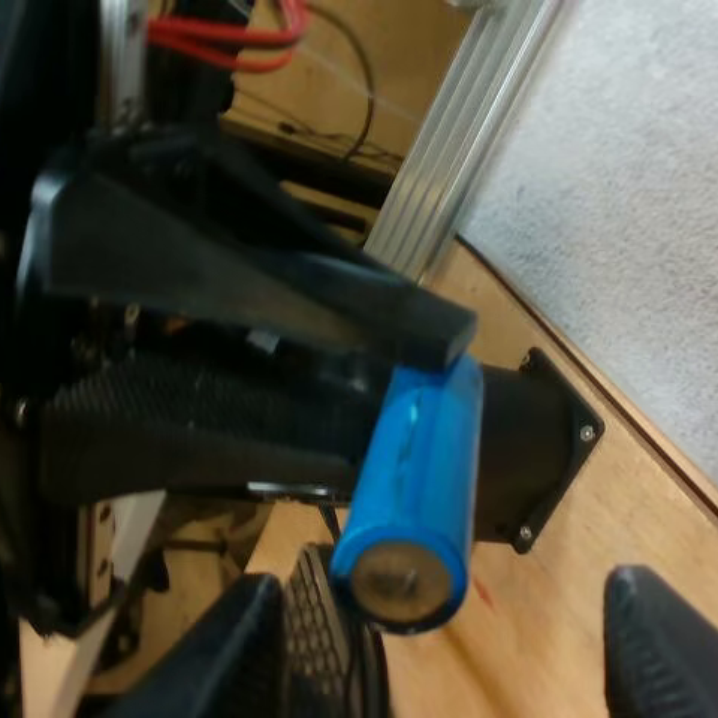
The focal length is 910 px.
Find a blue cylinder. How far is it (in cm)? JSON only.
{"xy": [403, 552], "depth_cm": 11.6}
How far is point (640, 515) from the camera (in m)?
0.446
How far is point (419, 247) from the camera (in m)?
0.647
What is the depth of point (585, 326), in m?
0.503
